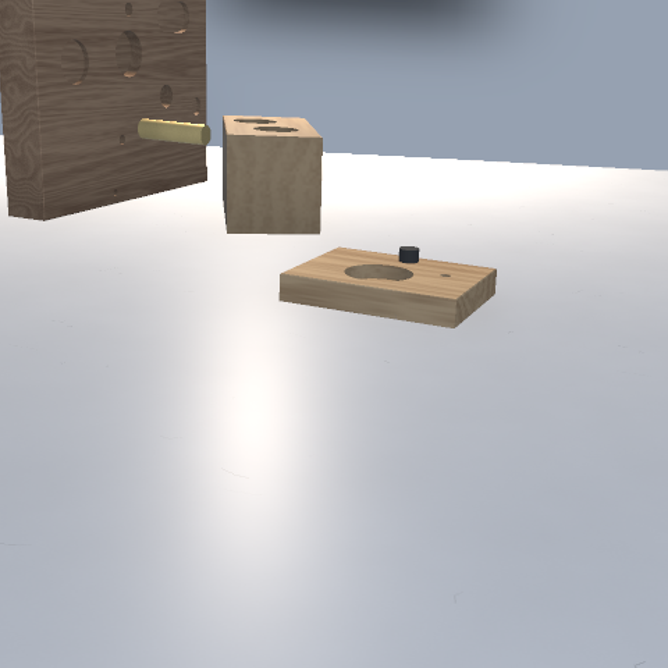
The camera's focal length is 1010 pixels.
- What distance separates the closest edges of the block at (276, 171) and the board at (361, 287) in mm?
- 92mm
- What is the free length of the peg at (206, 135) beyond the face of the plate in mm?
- 50mm
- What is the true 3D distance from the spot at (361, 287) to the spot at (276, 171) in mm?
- 175mm
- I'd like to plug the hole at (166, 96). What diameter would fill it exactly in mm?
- 16mm
